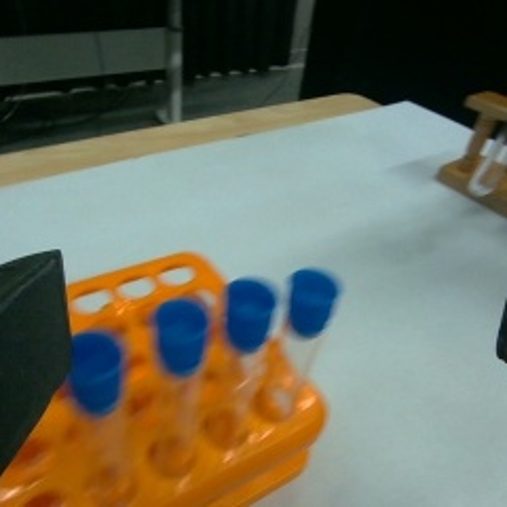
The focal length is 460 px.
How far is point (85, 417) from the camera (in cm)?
12.0
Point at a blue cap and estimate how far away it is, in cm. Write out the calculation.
Position in the image: (180, 320)
Edges: (181, 298), (181, 374)
Span in pixels = 374 - 298 = 76 px
Real span ≈ 2.1 cm
Distance from the camera = focal length × real span / span in pixels = 460 × 2.1 / 76 = 12.7 cm
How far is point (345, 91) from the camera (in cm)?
143.7
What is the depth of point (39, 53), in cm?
153.2
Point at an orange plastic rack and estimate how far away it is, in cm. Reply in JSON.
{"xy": [241, 467], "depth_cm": 16.7}
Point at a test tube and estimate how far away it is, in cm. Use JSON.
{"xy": [96, 374], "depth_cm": 10.9}
